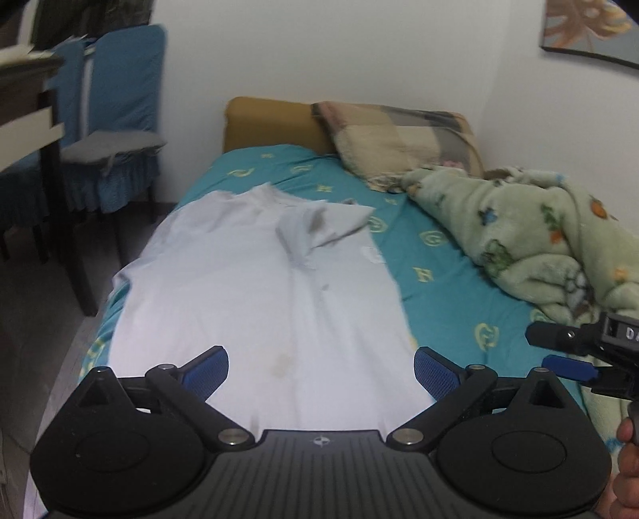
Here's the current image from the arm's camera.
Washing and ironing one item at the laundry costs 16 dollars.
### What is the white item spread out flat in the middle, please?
A collared shirt

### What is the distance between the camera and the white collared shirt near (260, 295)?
The depth is 38.4 cm.

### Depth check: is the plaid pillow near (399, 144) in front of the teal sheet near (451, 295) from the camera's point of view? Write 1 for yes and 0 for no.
0

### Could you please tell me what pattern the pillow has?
A plaid check

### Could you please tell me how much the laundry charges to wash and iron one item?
The laundry charges 16 dollars for one item.

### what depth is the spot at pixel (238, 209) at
Roughly 53.0 cm.

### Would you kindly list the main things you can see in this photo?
I can see a bed with a teal sheet, a white shirt, a checked pillow, a pale green blanket, blue-covered chairs, part of a table, a picture on the wall and black gripper parts.

